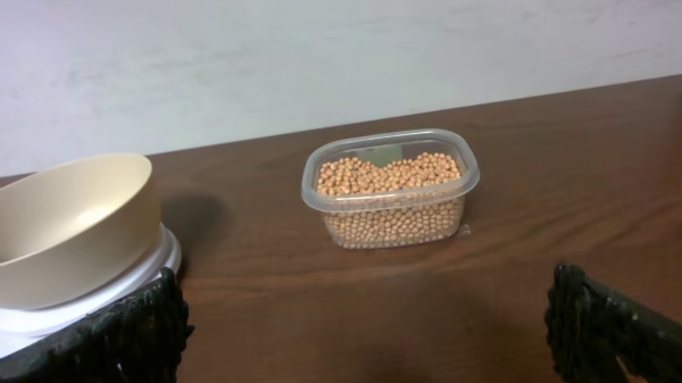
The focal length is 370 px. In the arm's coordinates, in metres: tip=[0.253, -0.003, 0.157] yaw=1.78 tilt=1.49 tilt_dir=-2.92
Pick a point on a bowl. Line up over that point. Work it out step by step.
Bowl: at (80, 210)
Where the gripper would land: below the image
Error right in the image ≈ -0.310 m
Error up in the image ≈ 0.245 m
Image right, in the arm's axes = (cos(yaw), sin(yaw)) = (cos(1.78), sin(1.78)) = (-0.208, 0.978)
Image up, in the arm's axes = (-sin(yaw), cos(yaw)) = (-0.978, -0.208)
Move = error right × image right + error up × image up = -0.310 × (-0.208, 0.978) + 0.245 × (-0.978, -0.208) = (-0.175, -0.354) m
Goal = tip + move = (0.253, -0.003) + (-0.175, -0.354) = (0.078, -0.357) m
Length of the move = √((-0.175)² + (-0.354)²) = 0.395 m
Lined up to begin with (within 0.02 m)? 0.395 ≥ 0.02, so no
